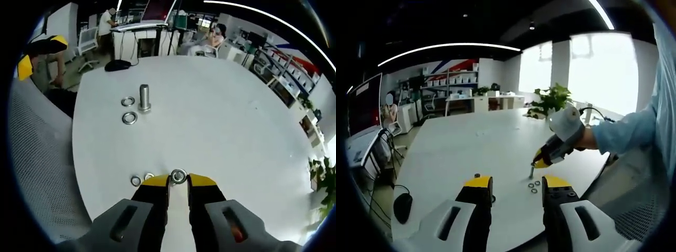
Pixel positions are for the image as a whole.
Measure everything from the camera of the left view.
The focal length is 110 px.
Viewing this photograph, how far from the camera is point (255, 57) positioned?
3.136 meters

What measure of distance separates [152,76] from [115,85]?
0.131 metres

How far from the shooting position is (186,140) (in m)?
0.221

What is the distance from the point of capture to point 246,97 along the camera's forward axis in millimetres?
393

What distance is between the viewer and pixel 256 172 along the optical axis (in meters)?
0.197

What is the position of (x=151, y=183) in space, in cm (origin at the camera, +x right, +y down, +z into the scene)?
(-2.0, 4.9, 8.3)

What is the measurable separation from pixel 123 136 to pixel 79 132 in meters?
0.117

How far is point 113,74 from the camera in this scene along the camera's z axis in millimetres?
336

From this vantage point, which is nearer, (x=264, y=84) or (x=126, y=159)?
(x=126, y=159)

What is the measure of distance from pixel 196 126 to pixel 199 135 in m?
0.025

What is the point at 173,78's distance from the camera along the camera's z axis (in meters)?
0.360

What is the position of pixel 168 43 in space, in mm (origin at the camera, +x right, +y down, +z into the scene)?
(-114, -1449, 1573)

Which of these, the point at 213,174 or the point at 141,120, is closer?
the point at 213,174

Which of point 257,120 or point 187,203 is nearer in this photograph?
point 187,203

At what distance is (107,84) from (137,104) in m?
0.159

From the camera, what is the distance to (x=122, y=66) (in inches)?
13.68

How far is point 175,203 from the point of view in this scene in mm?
146
